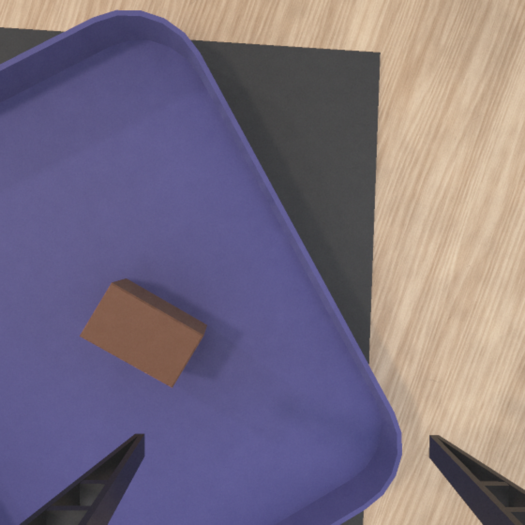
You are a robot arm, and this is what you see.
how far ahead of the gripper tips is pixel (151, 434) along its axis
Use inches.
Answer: Close to 2.9 inches.
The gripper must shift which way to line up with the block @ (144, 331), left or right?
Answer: Left for the block @ (144, 331).
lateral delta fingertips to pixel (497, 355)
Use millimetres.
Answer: Close to 125 millimetres to the right.
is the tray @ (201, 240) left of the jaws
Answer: Yes.
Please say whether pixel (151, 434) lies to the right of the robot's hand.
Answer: No.
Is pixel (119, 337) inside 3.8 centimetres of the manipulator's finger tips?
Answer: No.
